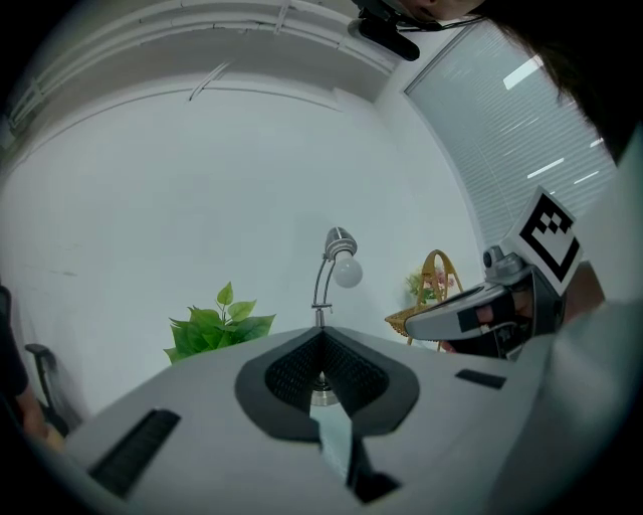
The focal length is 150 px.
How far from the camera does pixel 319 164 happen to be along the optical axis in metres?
0.61

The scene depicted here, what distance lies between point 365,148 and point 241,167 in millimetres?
689

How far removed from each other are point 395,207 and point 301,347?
0.81 meters

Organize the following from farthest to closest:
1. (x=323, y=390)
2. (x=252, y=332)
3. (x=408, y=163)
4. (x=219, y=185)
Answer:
1. (x=408, y=163)
2. (x=219, y=185)
3. (x=323, y=390)
4. (x=252, y=332)

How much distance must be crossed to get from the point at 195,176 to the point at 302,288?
542 mm

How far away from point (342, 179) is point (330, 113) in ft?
1.87

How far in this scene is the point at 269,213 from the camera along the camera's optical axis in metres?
0.48

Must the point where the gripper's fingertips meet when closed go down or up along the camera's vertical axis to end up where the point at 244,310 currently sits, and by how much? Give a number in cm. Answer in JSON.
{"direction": "down", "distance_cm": 5.5}

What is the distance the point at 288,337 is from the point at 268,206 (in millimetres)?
474

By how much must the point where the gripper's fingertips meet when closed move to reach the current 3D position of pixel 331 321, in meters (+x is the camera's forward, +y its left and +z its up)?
(0.364, -0.026, -0.168)

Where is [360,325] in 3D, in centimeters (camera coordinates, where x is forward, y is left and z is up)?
(50.6, -14.1, -25.6)

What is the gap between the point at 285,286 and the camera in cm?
45.0

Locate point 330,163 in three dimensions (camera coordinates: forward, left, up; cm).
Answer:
(62.9, -4.2, 41.3)

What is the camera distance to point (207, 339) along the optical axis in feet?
0.60

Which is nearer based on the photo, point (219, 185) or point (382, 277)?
point (219, 185)

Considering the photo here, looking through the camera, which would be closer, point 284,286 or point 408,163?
point 284,286

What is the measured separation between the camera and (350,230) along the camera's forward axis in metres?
0.58

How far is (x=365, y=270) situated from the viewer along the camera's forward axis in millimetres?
566

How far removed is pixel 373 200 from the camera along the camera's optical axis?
2.204 feet

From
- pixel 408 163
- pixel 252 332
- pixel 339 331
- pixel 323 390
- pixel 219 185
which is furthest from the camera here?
pixel 408 163

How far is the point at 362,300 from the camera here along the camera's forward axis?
1.748ft

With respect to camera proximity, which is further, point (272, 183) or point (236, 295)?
point (272, 183)

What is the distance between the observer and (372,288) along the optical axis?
56.0 cm

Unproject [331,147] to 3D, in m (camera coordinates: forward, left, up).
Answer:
(0.661, -0.051, 0.531)

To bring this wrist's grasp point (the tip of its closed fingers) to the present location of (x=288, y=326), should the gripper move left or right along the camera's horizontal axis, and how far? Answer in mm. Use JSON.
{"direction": "left", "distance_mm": 104}

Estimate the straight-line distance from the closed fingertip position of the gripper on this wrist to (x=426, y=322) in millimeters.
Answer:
92

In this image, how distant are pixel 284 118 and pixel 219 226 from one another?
0.65m
